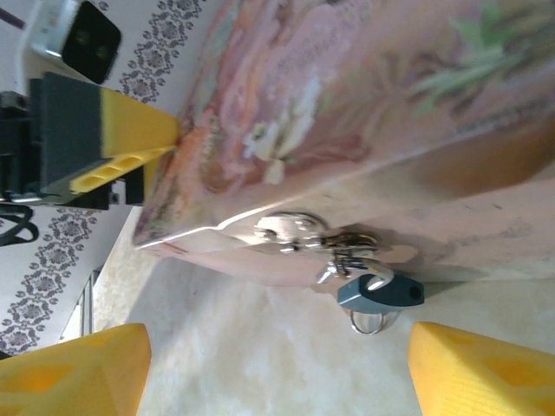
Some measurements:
Q1. Is the pink box at (364, 95) nearer the camera than the tiny blue padlock at (380, 292) is? Write 1 for yes and 0 for no.
A1. 1

Q2. For the surface at (291, 59) and the surface at (505, 122), which is farther from the camera?
A2. the surface at (291, 59)

Q3. Which lies at a shorter distance from the camera: the metal hasp at (290, 230) or the surface at (166, 271)?
A3. the metal hasp at (290, 230)

Q4. From this vantage point, how far off is the surface at (357, 351)?
A4. 5.8 inches

Q5. If you measured straight from the tiny blue padlock at (380, 292) to the pink box at (364, 95) with a ruler, what would you get?
A5. 2.9 inches

Q6. I want to know how far the surface at (2, 308) is from the camera.
A6. 24.5 inches

Q7. Distance of the surface at (416, 40) from the lens?
A7. 2.5 inches

